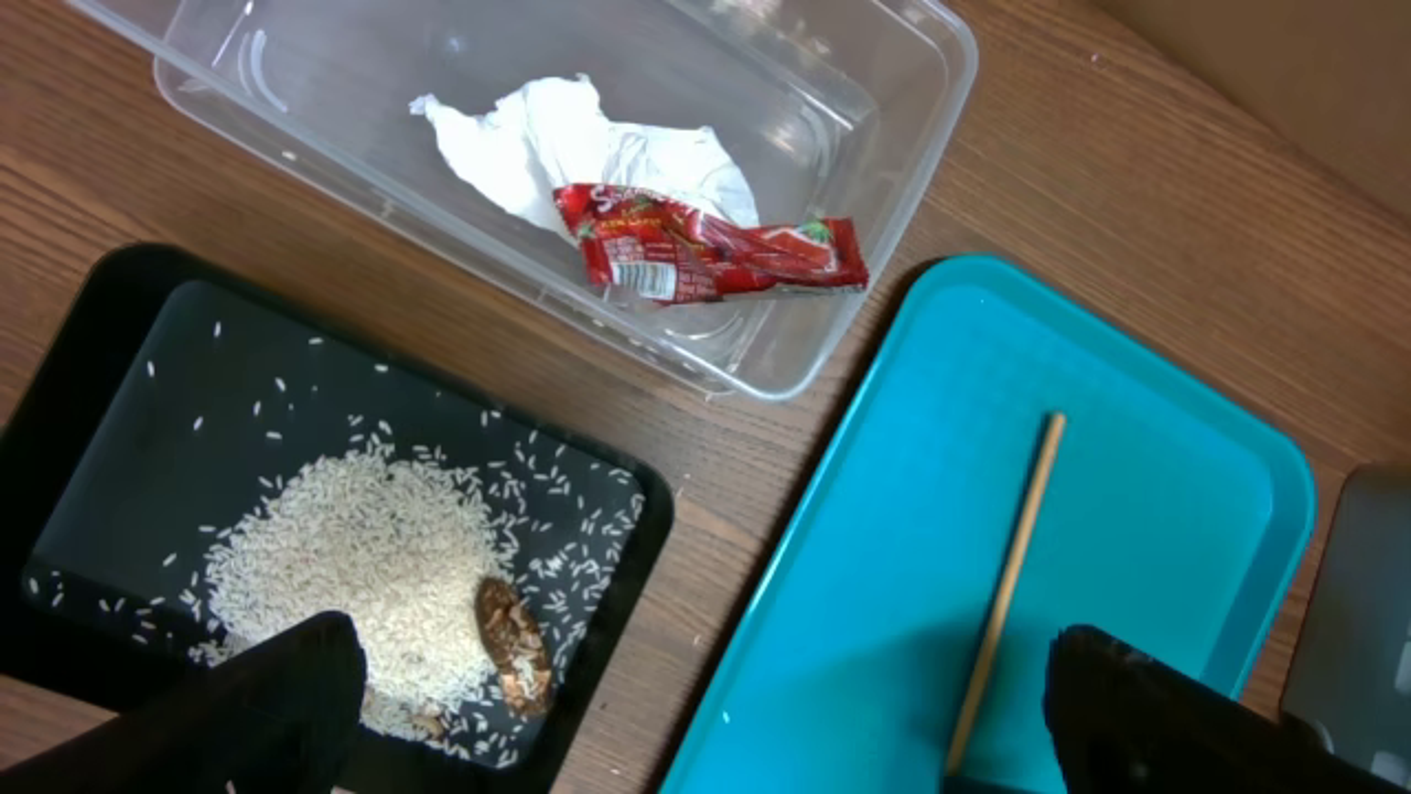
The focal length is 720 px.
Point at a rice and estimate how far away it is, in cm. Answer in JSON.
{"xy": [375, 517], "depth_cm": 34.8}
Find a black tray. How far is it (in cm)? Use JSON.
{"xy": [100, 433], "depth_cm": 32.6}
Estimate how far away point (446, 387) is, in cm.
35.5
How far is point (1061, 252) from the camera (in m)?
0.425
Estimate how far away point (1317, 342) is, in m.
0.461
